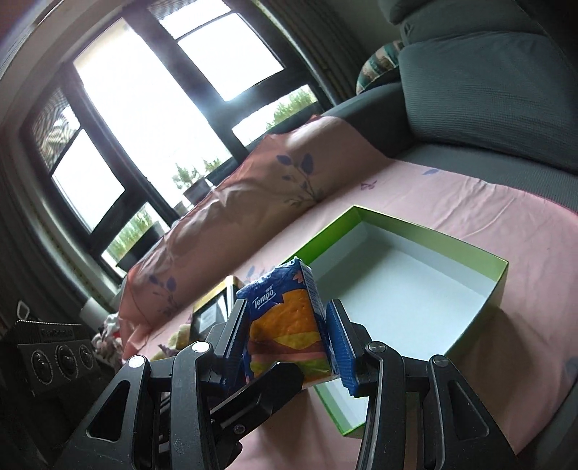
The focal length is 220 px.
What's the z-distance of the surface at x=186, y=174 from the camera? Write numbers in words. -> one thousand two hundred fifty-seven millimetres
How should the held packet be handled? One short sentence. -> Grip it gently so the soft wrapper isn't crushed.
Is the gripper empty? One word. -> No
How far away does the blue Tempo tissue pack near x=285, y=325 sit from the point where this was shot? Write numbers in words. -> one hundred ten millimetres
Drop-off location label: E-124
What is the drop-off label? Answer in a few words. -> E-124
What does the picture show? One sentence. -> A black gripper holds a blue and orange packet beside an open white box with green edges, on a pink floral cloth over a sofa near windows.
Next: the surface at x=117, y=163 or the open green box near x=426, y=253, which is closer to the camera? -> the open green box near x=426, y=253
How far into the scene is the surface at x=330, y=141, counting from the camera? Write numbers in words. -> six hundred seven millimetres
